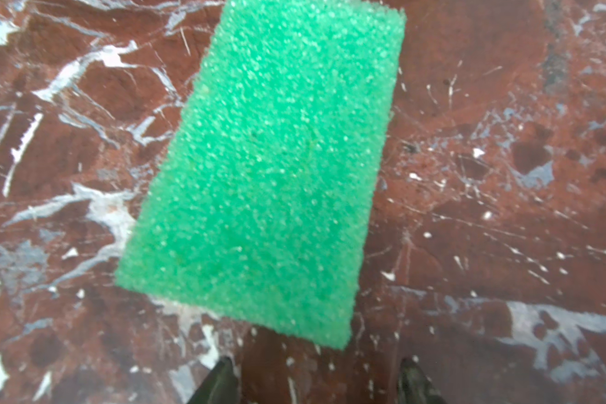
Prompt: Forward gap along the approach axis between gripper tips and the marble at column 564, row 268?
Response: 3.1 cm along the approach axis.

Prompt: What's the distance to the green sponge at column 248, row 236 from the camera position?
Response: The green sponge at column 248, row 236 sits about 9.4 cm away.

Prompt: State the lateral offset of the marble at column 564, row 268 with respect to the gripper tips.
Response: 9.4 cm to the right or so.

